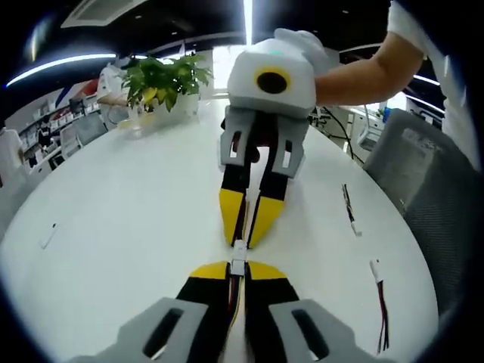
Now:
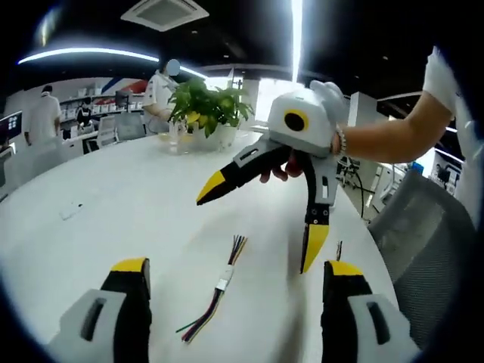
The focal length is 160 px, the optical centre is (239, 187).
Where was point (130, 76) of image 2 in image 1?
[80, 80]
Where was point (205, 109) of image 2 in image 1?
[161, 83]
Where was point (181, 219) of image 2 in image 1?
[163, 202]
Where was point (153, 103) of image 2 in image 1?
[108, 93]
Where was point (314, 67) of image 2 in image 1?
[270, 27]
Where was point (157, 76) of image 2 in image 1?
[107, 67]
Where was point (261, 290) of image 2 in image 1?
[284, 259]
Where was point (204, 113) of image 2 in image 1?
[161, 87]
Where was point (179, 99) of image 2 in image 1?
[133, 81]
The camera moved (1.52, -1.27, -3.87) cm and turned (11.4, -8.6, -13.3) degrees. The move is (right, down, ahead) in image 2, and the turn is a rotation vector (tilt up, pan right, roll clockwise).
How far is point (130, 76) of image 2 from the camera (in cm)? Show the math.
Match in image 1: (80, 80)
Lens distortion: too large to triangulate
Estimated depth ≈ 349.6 cm
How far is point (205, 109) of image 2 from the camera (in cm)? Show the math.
Match in image 1: (161, 83)
Lens distortion: too large to triangulate
Estimated depth ≈ 57.0 cm
